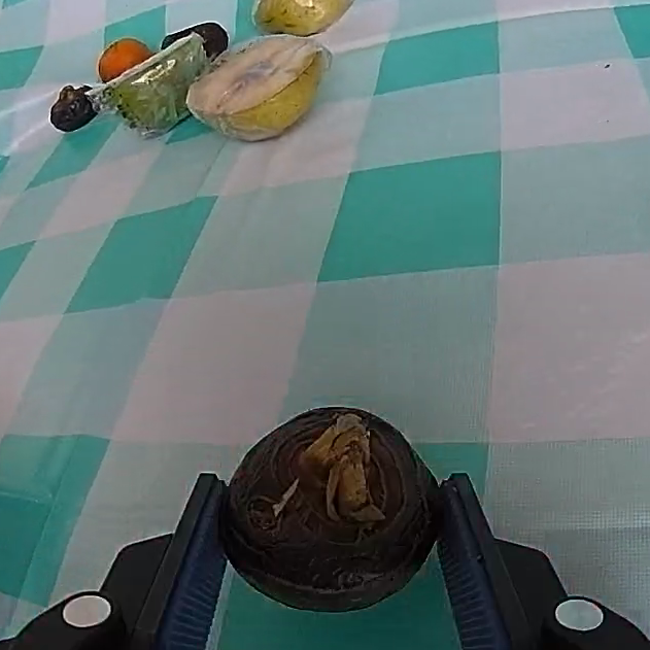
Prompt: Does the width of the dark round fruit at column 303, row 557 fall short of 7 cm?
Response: Yep

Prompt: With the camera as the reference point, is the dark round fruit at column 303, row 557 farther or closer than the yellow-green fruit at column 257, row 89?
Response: Closer

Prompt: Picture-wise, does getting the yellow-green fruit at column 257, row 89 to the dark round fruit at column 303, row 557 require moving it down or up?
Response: Down

